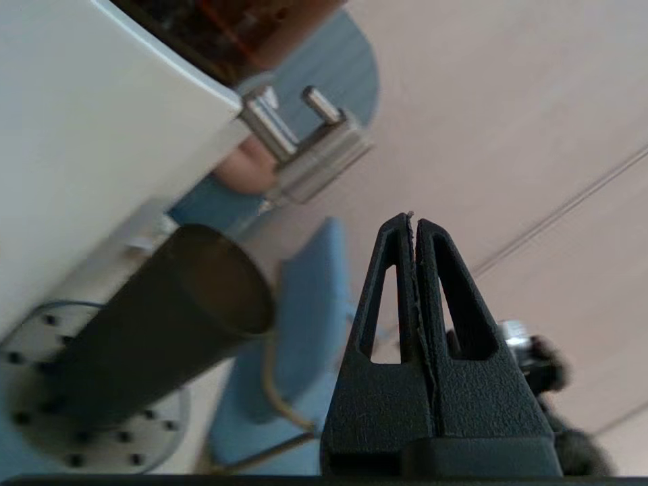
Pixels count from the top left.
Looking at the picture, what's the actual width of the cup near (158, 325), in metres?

It measures about 0.065 m.

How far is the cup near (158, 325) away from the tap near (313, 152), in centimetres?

About 12.2 cm, straight-line.

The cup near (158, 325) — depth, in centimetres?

I'd estimate 23.2 cm.

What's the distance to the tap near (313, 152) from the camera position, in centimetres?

Depth: 22.2 cm.

